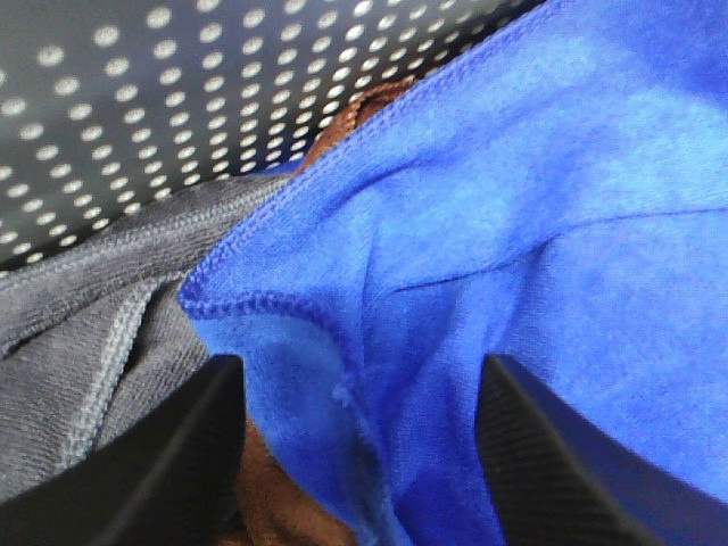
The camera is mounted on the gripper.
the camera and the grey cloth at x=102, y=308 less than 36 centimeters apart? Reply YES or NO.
YES
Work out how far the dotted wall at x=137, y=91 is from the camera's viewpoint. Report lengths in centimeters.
12.4 centimeters
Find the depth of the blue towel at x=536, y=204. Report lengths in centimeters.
17.6 centimeters
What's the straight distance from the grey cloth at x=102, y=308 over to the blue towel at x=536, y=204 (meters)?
0.132 meters
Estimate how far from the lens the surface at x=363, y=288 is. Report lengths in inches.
7.1 inches
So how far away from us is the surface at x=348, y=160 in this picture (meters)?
0.169 meters
